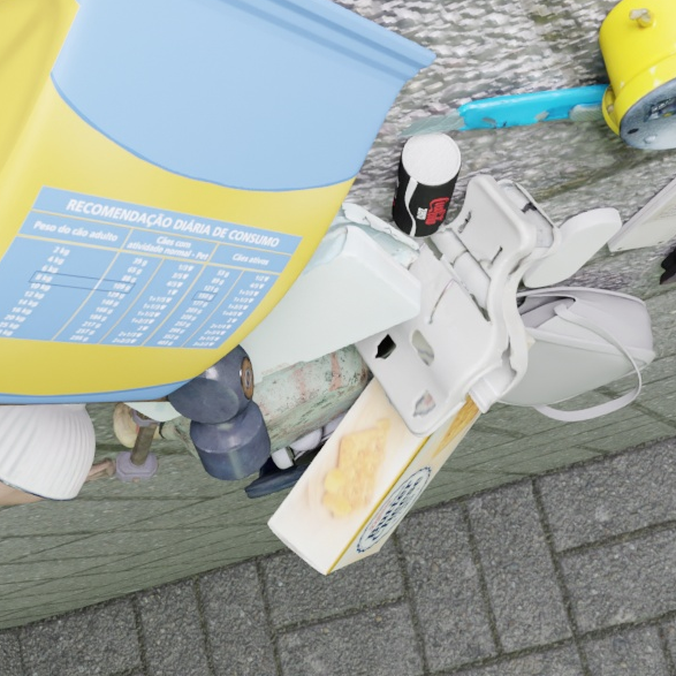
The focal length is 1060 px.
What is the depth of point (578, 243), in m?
0.790
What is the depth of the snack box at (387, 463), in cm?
75.7
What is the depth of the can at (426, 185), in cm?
57.4
